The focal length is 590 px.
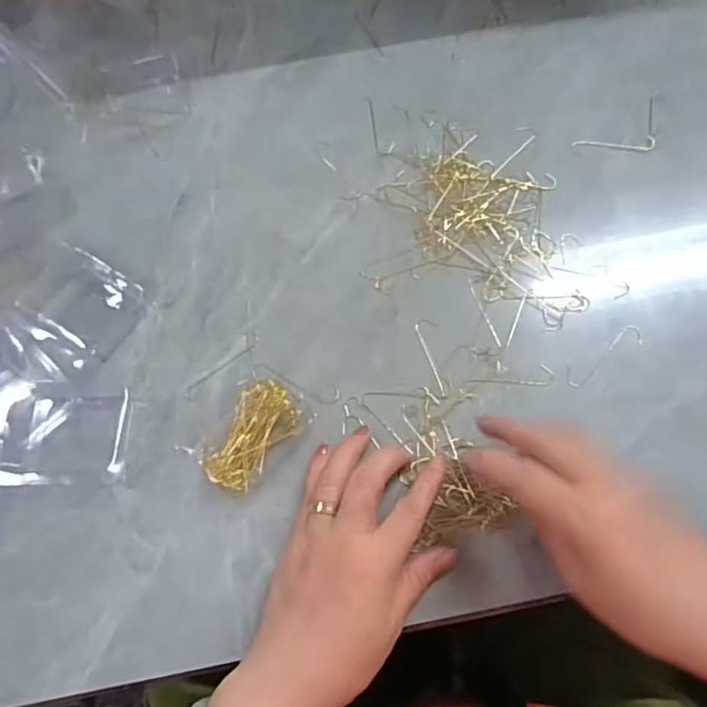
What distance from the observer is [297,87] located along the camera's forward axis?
0.504 m

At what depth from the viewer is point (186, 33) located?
54.6cm

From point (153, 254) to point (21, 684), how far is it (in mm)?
289

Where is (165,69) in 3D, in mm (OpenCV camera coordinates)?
(-165, -253, 529)

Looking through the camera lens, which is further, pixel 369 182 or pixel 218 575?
pixel 369 182

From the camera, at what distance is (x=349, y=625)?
0.305m

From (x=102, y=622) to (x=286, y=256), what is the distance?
26.8 cm

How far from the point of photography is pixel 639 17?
0.493m

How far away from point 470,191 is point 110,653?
15.35 inches

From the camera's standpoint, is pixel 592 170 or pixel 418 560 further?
pixel 592 170

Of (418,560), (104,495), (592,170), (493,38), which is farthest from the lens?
(493,38)

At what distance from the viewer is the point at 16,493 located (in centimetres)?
40.0

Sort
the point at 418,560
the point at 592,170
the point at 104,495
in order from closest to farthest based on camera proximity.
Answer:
the point at 418,560 → the point at 104,495 → the point at 592,170

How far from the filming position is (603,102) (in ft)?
1.527

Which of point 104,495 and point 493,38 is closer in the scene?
point 104,495

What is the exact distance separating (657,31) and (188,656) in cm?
59.6

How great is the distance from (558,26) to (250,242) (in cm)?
33.3

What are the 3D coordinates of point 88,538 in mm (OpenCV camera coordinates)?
(-167, 117, 387)

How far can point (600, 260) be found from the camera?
0.415 metres

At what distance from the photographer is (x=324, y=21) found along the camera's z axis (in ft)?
1.747

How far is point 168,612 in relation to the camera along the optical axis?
0.363m

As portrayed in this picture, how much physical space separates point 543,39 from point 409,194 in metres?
0.198

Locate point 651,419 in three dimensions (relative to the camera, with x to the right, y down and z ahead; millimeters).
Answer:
(196, 43, 372)
